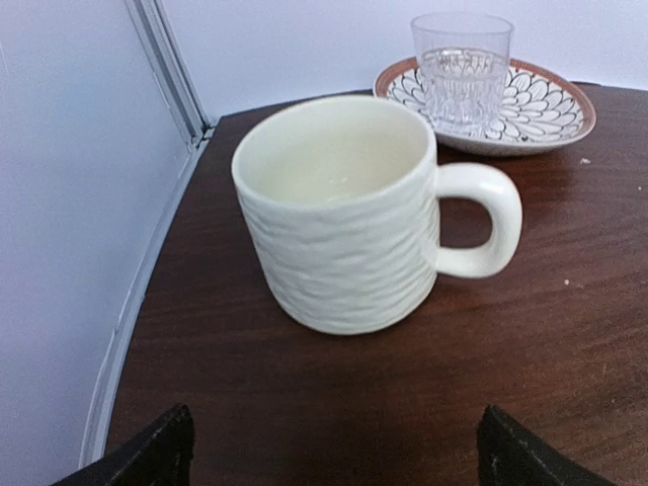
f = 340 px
Gripper tips nearest to the small cup at (462, 46) or the patterned plate at (548, 113)?
The small cup.

In the robot's wrist image, does the tool tip move up or down to aim at the ribbed white mug at (340, 182)?
Up.

Tell me how far into the scene the ribbed white mug at (340, 182) sits, measured from the camera. Report lengths in cm. Round it.
19 centimeters.

